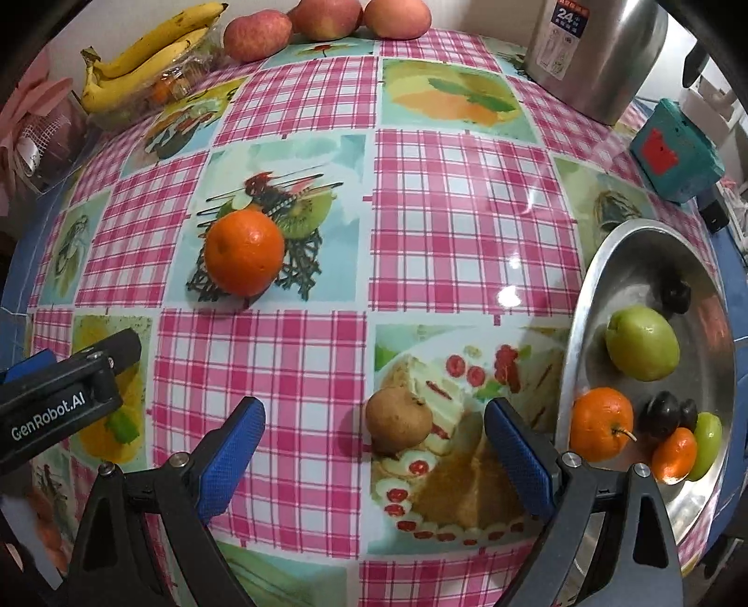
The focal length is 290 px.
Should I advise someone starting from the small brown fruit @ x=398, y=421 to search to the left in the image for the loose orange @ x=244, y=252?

yes

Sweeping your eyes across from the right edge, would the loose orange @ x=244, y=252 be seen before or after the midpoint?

after

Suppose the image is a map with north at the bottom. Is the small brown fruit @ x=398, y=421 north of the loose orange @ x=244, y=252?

yes

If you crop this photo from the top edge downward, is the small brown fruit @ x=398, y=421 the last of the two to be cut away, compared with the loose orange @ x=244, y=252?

yes

